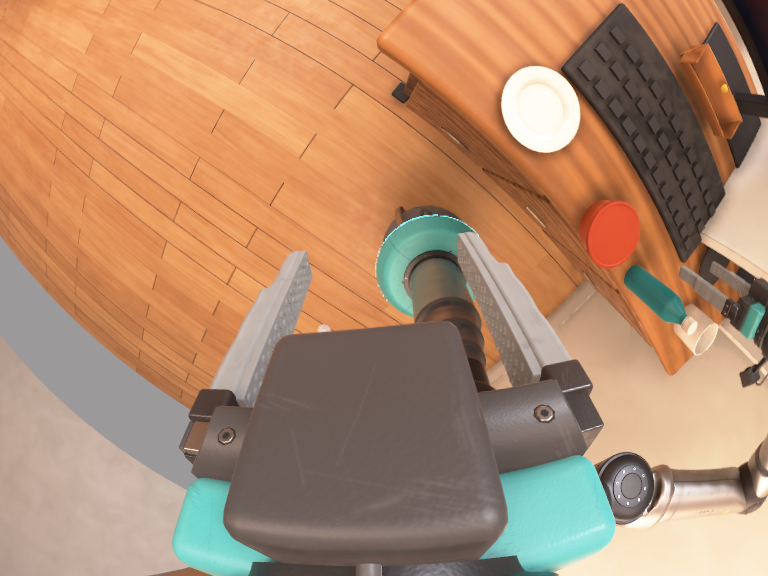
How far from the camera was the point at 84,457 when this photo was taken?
2124 millimetres

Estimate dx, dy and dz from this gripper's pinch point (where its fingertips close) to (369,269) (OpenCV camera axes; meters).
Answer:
(-0.063, -0.063, 1.204)

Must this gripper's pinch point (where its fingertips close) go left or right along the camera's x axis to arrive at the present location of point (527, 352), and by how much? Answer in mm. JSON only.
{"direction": "right", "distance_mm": 42}

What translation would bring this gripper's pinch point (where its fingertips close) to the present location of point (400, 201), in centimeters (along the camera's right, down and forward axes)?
(6.7, -32.8, 105.8)

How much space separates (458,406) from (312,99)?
4.168 feet

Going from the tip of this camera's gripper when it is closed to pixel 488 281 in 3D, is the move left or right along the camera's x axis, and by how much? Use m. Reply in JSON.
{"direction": "right", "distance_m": 0.041}

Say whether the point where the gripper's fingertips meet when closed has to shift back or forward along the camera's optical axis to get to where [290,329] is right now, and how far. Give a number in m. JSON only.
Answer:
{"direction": "back", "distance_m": 0.040}

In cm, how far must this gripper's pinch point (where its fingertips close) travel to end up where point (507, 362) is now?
9.3

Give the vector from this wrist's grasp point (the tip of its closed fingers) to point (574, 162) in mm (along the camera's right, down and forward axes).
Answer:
(318, -192, 262)

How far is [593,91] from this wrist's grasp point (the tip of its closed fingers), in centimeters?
48.2

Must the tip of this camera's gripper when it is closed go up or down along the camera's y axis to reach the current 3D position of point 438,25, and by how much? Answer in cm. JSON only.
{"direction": "up", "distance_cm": 36.5}

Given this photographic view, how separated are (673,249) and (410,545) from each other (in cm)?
80.1

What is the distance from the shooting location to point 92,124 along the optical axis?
0.99 metres

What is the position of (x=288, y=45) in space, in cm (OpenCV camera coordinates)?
(-36.8, -93.3, 92.1)

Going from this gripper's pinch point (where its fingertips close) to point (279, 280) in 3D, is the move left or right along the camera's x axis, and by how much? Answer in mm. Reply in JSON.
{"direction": "left", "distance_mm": 47}

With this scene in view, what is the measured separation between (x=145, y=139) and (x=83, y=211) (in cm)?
71.5

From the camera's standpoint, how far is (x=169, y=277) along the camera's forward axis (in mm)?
1413

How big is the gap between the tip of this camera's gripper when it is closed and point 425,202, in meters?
1.12

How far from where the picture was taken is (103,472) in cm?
220.0

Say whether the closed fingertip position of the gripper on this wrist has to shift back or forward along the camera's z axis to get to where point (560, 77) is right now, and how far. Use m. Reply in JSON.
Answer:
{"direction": "forward", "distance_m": 0.186}
